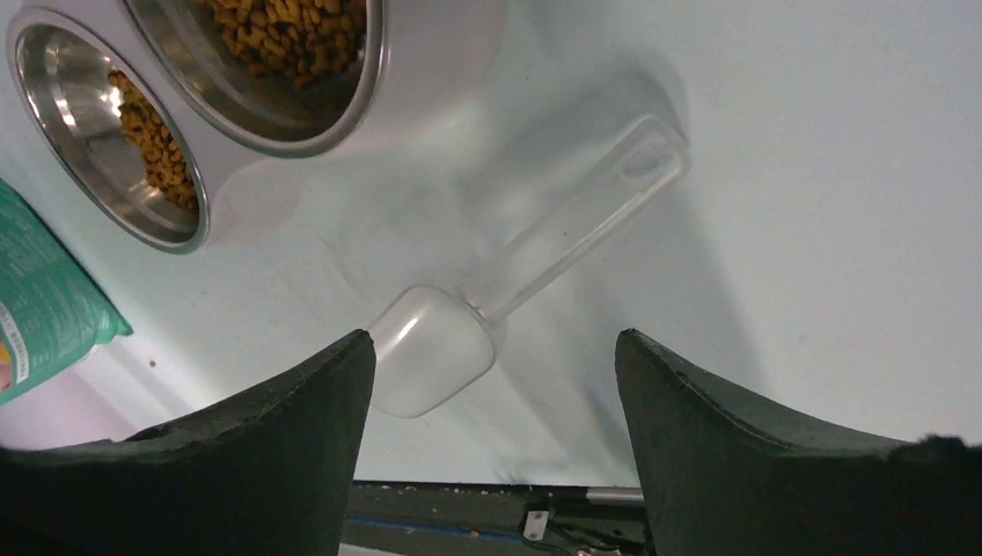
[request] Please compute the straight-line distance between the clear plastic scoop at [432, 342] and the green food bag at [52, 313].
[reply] The estimated distance from the green food bag at [52, 313] to the clear plastic scoop at [432, 342] is 40 cm.
